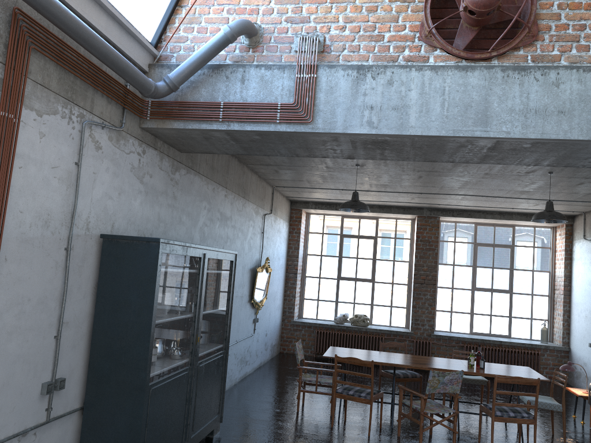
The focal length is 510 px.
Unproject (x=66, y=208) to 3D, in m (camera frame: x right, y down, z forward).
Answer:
(-1.83, -0.10, 4.10)

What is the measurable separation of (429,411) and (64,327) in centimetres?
452

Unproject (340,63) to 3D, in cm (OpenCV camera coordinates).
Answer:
(44, -154, 499)

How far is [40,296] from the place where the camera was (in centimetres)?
384

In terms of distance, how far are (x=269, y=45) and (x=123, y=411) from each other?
144 inches

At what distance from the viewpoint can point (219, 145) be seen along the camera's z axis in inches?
225

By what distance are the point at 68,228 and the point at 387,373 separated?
20.2 ft

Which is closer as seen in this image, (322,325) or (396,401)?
(396,401)

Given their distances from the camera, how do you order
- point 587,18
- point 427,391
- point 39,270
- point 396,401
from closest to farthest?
1. point 39,270
2. point 587,18
3. point 427,391
4. point 396,401

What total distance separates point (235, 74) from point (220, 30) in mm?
418

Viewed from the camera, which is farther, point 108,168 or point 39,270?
point 108,168

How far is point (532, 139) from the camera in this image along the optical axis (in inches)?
179

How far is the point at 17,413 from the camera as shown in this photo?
3.68 metres

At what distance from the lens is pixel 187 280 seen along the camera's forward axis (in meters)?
5.20

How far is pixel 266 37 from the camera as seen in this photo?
16.9ft

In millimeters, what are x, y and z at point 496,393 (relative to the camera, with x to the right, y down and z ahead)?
(2549, 2176, 6486)

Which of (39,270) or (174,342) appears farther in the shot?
(174,342)

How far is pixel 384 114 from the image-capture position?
4.75 meters

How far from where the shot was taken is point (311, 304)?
543 inches

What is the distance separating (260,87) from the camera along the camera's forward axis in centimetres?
499

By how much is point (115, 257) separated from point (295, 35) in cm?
274

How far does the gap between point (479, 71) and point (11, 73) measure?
3783 mm

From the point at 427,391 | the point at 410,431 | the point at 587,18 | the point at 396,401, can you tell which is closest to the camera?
the point at 587,18
